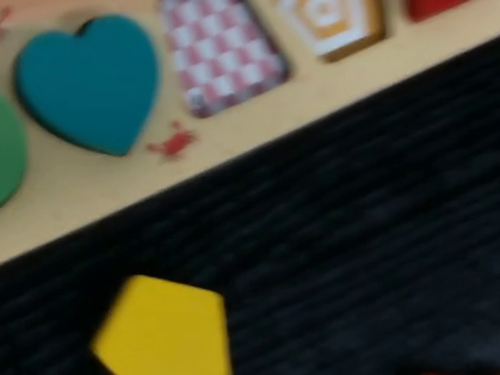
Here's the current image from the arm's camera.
<question>Can I get the width of the teal heart? Answer in a sentence.</question>
<answer>The real-world width of the teal heart is close to 3.5 centimeters.</answer>
<question>How far into the scene is the pentagon, counting from the camera? Answer in a sentence.</question>
<answer>In this image, the depth of the pentagon is roughly 18.5 centimeters.</answer>
<question>Range to the teal heart? Answer in a sentence.</question>
<answer>In this image, the depth of the teal heart is roughly 18.5 centimeters.</answer>
